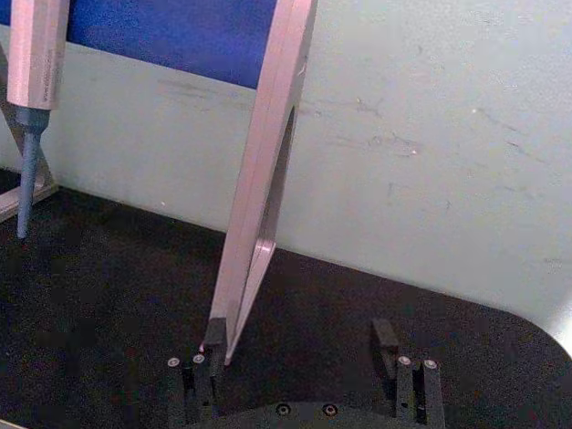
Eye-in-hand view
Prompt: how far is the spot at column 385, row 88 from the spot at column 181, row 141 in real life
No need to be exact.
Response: Estimated: 22cm.

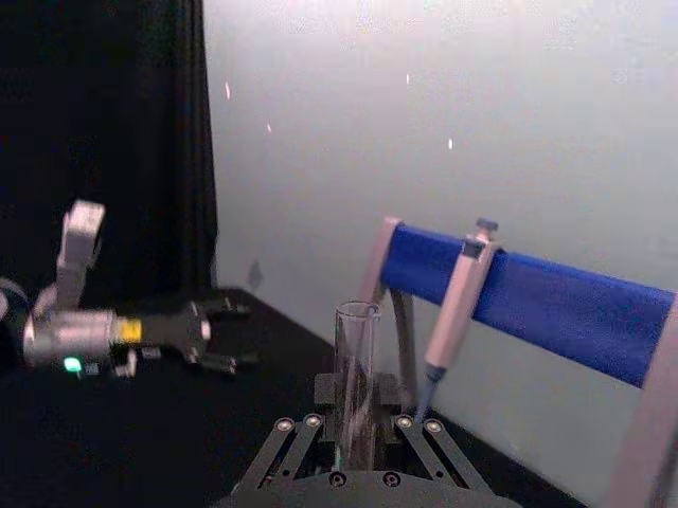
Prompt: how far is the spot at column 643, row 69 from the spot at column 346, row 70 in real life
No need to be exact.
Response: Estimated: 40cm.

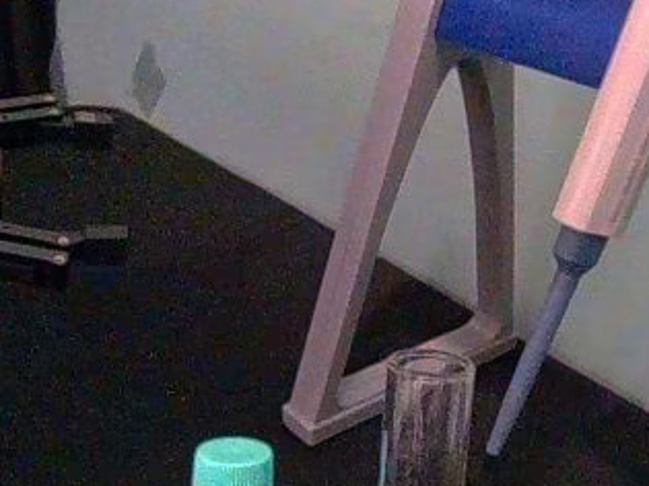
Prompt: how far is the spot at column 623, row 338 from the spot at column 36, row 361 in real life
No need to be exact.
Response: Estimated: 34cm.

